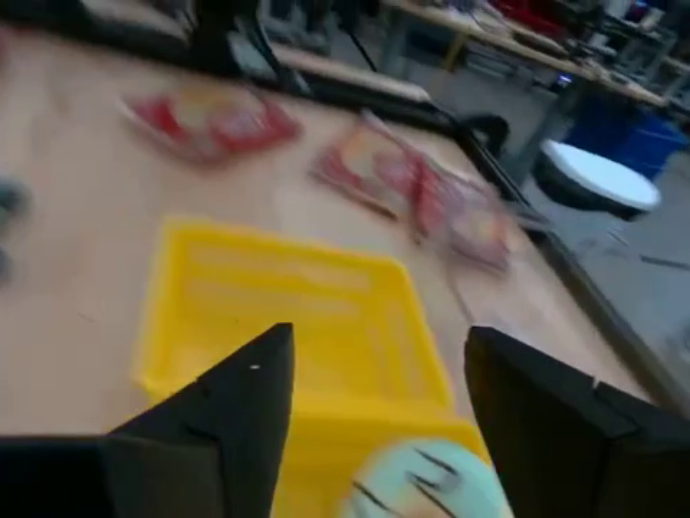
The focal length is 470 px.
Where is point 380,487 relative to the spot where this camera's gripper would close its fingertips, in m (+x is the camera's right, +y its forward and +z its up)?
(0.006, 0.083, -0.074)

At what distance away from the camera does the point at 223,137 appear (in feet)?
1.424

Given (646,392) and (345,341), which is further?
(646,392)

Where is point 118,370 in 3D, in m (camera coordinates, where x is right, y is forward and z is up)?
(-0.119, 0.244, -0.059)

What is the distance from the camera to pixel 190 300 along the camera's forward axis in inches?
11.26

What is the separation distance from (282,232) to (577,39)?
2.835 m

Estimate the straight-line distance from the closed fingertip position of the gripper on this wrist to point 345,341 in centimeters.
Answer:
21.0

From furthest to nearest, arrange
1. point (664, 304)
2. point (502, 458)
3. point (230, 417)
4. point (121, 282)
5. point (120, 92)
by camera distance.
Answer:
point (664, 304)
point (120, 92)
point (121, 282)
point (502, 458)
point (230, 417)

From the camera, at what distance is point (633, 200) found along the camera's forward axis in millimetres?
1610

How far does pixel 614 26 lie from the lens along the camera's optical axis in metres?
3.775

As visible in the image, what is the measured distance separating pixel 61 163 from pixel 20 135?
41 mm

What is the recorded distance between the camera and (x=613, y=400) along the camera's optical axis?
2.74 inches

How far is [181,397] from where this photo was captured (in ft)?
0.226

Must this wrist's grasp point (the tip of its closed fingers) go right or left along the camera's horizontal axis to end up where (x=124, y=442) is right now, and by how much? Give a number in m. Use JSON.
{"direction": "left", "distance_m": 0.026}

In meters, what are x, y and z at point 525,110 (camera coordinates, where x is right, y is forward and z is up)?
(1.400, 3.684, 1.155)

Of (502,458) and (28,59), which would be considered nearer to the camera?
(502,458)

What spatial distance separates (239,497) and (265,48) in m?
0.585

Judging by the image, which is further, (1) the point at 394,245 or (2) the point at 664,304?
(2) the point at 664,304

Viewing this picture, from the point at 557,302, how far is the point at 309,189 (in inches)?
10.31

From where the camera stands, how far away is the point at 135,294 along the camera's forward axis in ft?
0.929

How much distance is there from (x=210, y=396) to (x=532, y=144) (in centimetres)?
324.1

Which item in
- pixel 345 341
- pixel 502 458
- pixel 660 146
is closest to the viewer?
pixel 502 458

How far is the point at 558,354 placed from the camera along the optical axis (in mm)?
398

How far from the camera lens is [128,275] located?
0.957ft

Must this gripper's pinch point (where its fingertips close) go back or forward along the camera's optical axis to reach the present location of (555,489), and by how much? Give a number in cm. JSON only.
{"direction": "back", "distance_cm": 3.7}

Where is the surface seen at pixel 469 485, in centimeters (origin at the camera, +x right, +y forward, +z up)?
(4.9, 18.6, -9.0)
